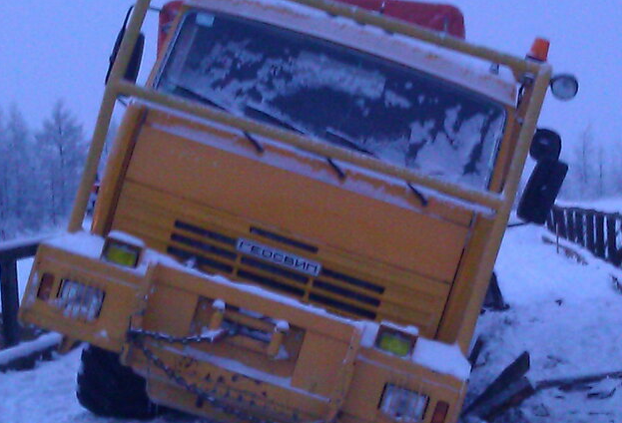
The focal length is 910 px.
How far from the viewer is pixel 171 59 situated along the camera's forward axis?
579 cm

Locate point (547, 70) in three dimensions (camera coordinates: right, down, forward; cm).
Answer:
(144, -86, 551)

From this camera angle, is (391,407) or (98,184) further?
(98,184)

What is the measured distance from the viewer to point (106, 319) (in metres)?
4.97

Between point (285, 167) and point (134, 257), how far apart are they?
3.36ft

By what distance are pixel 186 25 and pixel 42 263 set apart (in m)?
1.84

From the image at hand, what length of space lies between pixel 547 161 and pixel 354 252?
1.37m

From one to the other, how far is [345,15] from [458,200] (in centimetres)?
133

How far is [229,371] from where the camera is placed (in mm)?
5018

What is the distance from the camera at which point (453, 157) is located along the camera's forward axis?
5655 mm

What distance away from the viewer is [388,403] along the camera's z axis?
16.1 feet

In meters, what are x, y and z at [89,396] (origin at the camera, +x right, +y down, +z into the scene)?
(-1.43, 1.19, 5.92)

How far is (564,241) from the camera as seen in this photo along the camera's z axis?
1876 centimetres

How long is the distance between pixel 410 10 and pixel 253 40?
194cm

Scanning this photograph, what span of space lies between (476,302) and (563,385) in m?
2.16

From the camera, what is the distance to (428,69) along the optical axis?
5.77m

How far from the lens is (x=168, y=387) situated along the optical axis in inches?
211

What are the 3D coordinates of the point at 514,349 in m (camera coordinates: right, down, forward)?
(1.95, 1.32, 8.85)

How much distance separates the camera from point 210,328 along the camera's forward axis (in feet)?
16.5
